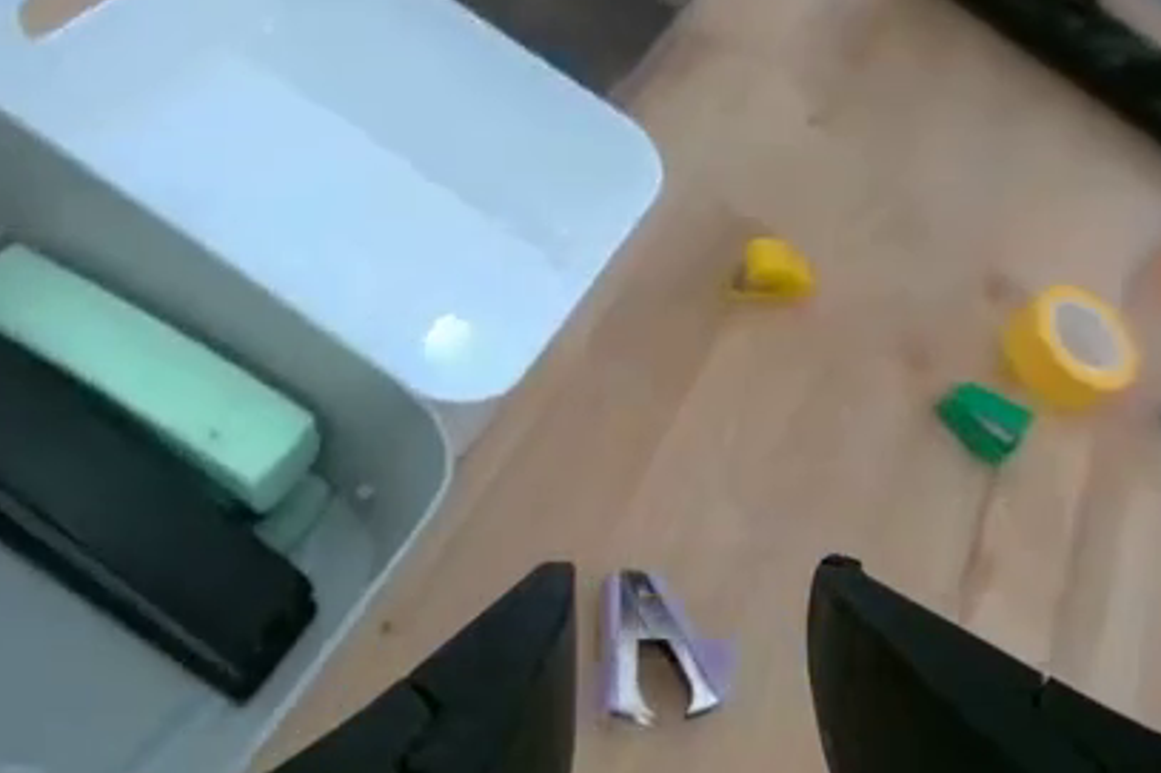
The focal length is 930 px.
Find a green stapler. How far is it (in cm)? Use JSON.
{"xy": [138, 377], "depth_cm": 25.3}
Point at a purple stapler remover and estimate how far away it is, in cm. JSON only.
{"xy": [668, 634], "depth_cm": 31.1}
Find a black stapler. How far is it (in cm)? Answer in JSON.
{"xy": [41, 466], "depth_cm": 23.2}
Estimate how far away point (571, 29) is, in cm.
45.2
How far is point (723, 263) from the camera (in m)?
0.418
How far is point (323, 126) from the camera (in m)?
0.373
